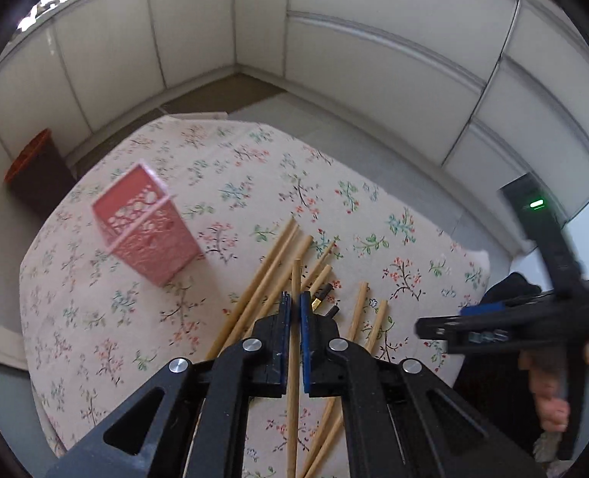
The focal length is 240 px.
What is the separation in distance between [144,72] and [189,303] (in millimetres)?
1086

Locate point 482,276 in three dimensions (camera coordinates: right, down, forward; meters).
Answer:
(0.218, 0.043, 0.208)

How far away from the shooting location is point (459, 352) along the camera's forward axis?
10.3cm

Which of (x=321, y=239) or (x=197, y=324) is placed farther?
(x=321, y=239)

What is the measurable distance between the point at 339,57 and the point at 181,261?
785 mm

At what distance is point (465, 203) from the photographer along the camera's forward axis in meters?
0.61

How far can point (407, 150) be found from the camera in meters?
0.69

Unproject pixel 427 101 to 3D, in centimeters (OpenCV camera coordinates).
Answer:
(37.4, -39.0, 50.5)

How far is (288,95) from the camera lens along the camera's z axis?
0.86m

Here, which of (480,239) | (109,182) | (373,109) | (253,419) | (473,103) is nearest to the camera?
(253,419)

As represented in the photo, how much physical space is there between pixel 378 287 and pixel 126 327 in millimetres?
241

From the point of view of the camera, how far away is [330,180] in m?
0.26

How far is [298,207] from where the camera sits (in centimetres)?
24.1

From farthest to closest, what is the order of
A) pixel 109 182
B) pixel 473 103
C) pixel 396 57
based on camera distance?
pixel 396 57
pixel 473 103
pixel 109 182

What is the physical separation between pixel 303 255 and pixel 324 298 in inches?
1.72

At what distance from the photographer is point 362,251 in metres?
0.22

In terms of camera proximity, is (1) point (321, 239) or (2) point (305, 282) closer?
(2) point (305, 282)

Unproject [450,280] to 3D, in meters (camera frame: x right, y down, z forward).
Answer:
(0.163, 0.043, 0.205)

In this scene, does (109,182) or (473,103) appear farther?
(473,103)

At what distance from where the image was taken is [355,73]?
612 mm

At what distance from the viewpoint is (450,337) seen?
0.11 metres

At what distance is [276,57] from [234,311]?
3.330ft

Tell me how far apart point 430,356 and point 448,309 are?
0.05 metres
